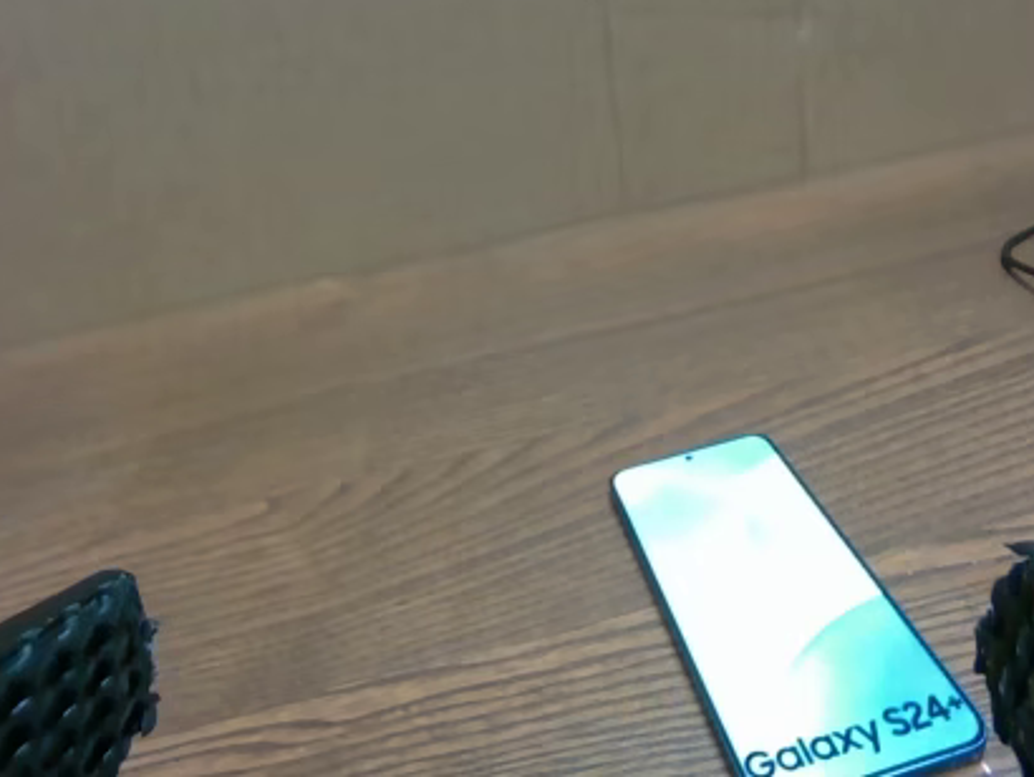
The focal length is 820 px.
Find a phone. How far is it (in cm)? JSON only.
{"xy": [830, 692], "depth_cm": 25.3}
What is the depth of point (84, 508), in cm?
40.6
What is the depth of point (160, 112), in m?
0.55
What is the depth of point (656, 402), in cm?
41.1
